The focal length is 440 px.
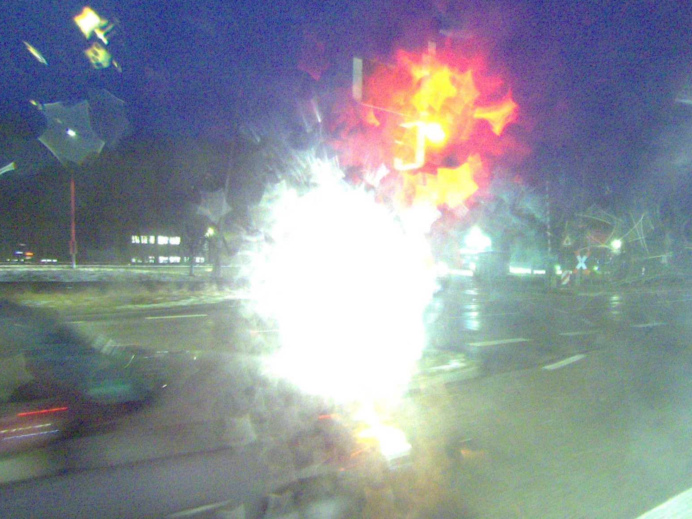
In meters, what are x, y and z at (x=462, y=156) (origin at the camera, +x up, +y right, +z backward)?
(1.31, 1.53, -5.91)

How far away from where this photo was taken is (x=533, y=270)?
25.2m

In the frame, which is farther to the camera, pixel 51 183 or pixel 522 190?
pixel 51 183

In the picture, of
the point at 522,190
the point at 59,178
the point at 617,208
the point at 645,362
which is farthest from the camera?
the point at 59,178

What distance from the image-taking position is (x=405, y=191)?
6.38m

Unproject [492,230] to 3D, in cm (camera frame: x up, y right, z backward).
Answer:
(293, 1549, -4752)

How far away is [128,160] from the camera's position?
43.3 meters

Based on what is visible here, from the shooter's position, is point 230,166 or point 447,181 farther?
point 230,166

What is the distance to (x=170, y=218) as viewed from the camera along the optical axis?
49.4m

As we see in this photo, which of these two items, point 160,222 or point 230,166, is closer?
point 230,166

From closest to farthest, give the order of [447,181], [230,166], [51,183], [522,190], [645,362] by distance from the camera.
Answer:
1. [447,181]
2. [645,362]
3. [522,190]
4. [230,166]
5. [51,183]

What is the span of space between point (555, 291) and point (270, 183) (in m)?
34.1

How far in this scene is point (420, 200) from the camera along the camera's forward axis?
611 centimetres

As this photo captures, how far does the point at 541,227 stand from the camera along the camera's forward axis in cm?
2524

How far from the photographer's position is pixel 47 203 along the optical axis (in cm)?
4592

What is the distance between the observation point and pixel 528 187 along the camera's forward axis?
83.2ft

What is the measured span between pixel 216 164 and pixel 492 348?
77.0 ft

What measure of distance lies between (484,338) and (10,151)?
54634 millimetres

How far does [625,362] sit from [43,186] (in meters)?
54.3

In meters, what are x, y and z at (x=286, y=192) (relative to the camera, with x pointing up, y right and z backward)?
(7.63, -7.08, -51.38)

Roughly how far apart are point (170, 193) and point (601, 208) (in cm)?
4538

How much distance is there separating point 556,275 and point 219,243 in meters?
19.7

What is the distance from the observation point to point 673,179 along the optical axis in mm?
40110
